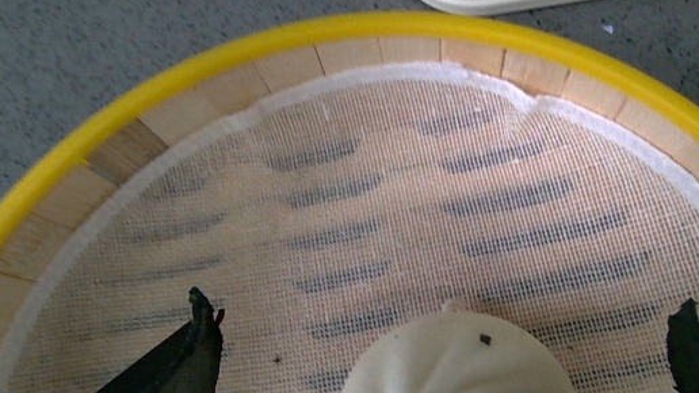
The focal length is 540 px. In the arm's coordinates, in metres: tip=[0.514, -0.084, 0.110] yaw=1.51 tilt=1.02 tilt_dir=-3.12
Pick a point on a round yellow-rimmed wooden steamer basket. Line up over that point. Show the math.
Round yellow-rimmed wooden steamer basket: at (102, 159)
Going straight down, the gripper lands at: (438, 354)
Offset right in the image ≈ -0.088 m
Offset up in the image ≈ 0.051 m
Image right, in the arm's axes = (cos(yaw), sin(yaw)) = (cos(1.51), sin(1.51)) = (0.061, 0.998)
Image up, in the arm's axes = (-sin(yaw), cos(yaw)) = (-0.998, 0.061)
Move = offset right × image right + offset up × image up = -0.088 × (0.061, 0.998) + 0.051 × (-0.998, 0.061) = (-0.056, -0.085) m
Goal = tip + move = (0.514, -0.084) + (-0.056, -0.085) = (0.458, -0.169) m
Distance to move = √((-0.056)² + (-0.085)²) = 0.102 m
Lined up before moving (within 0.02 m)? 0.102 ≥ 0.02, so no
